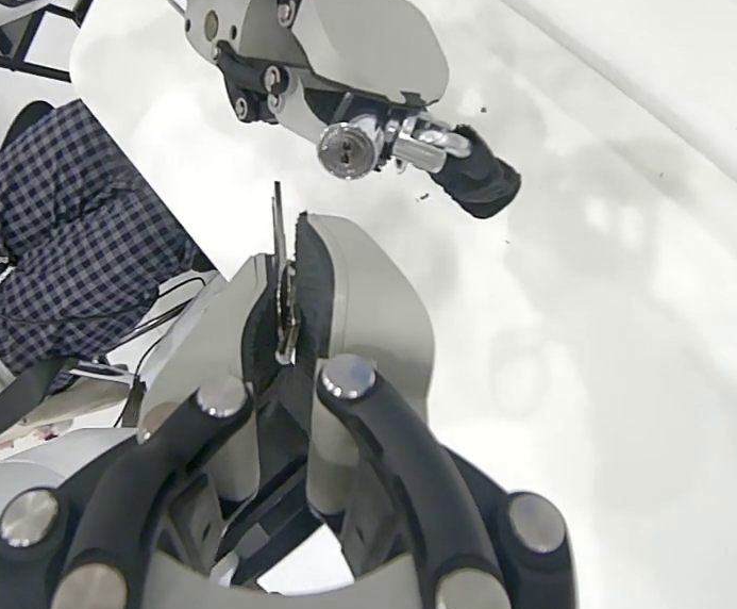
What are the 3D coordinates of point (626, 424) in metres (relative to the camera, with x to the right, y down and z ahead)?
(0.194, 0.090, 0.414)

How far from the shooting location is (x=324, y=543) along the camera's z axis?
85.9 centimetres

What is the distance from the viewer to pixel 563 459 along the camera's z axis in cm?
43.8

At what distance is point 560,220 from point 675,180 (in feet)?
0.265

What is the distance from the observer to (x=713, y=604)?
41.2cm

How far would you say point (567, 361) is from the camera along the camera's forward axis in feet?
1.386

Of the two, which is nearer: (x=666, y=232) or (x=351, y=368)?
(x=351, y=368)

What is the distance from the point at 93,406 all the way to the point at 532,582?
3.833 ft

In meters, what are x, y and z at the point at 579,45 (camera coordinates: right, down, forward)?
(0.145, -0.179, 0.347)

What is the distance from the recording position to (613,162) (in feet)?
1.257

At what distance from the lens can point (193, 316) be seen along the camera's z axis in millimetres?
891

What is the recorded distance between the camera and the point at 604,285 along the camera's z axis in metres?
0.402

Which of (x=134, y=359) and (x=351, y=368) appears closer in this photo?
(x=351, y=368)

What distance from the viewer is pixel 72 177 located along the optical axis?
2.383 ft

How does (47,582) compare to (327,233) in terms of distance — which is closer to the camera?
(47,582)

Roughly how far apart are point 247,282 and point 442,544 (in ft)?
0.225

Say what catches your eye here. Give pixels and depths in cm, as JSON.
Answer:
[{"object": "keyhole", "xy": [345, 148], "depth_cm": 15.0}]

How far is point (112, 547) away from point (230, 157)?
0.496m
